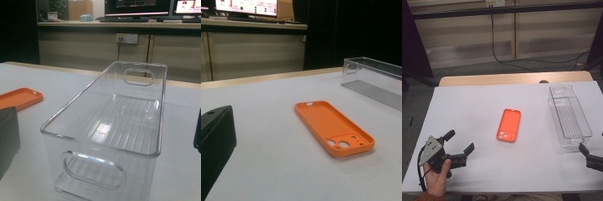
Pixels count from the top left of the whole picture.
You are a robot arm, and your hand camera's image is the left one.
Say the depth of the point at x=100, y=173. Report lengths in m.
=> About 0.165m from the camera.
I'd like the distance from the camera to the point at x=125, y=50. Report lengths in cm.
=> About 155.8cm.
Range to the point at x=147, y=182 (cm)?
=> 14.0cm, roughly.
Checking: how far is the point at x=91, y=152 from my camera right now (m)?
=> Somewhere near 0.145m.
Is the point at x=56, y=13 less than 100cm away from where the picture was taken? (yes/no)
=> no
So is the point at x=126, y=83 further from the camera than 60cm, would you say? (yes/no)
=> no
